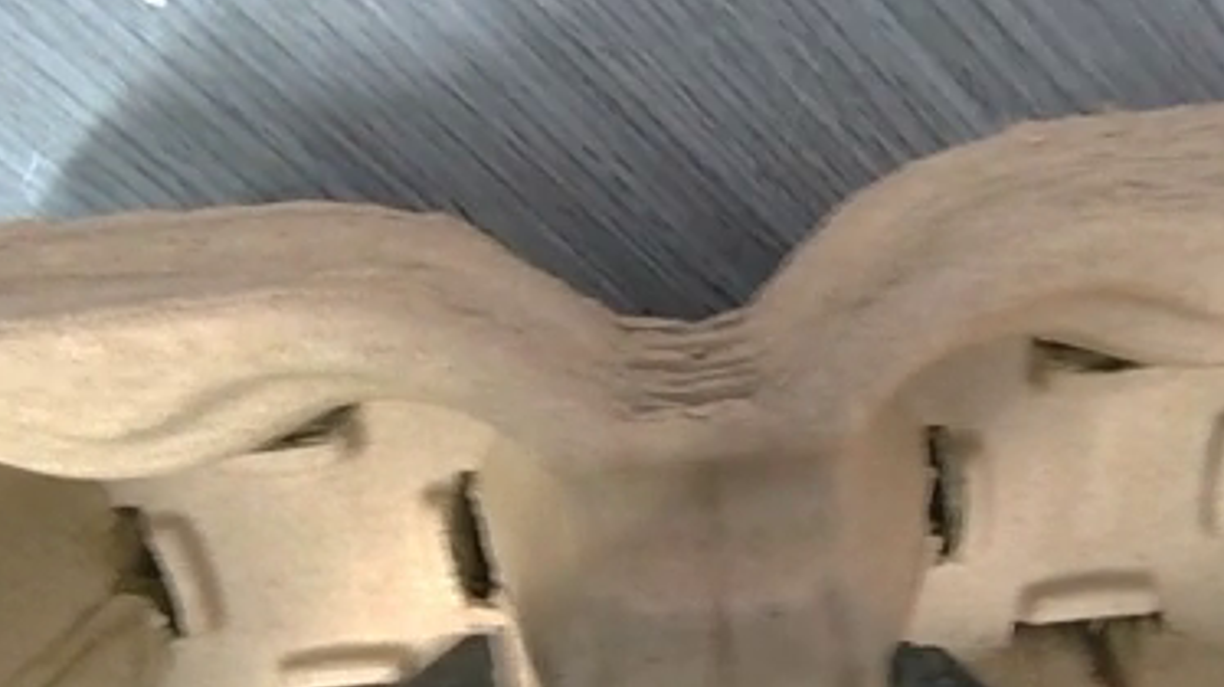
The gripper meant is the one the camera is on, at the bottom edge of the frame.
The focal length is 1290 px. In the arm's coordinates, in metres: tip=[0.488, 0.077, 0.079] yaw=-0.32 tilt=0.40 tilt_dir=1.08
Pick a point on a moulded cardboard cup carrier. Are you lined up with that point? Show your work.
Moulded cardboard cup carrier: at (715, 551)
Going straight down, the gripper lands at: (694, 669)
Gap right in the picture ~ 0.001 m
Gap up in the picture ~ 0.022 m
Picture right, in the arm's axes = (cos(yaw), sin(yaw)) = (cos(-0.32), sin(-0.32)) = (0.949, -0.315)
Picture up, in the arm's axes = (-sin(yaw), cos(yaw)) = (0.315, 0.949)
Move = gap right * picture right + gap up * picture up = 0.001 * (0.949, -0.315) + 0.022 * (0.315, 0.949) = (0.008, 0.021) m
New position = tip + move = (0.488, 0.077) + (0.008, 0.021) = (0.496, 0.098) m
Distance to move = sqrt(0.008**2 + 0.021**2) = 0.022 m
Lined up (within 0.02 m)? 0.022 >= 0.02, so no
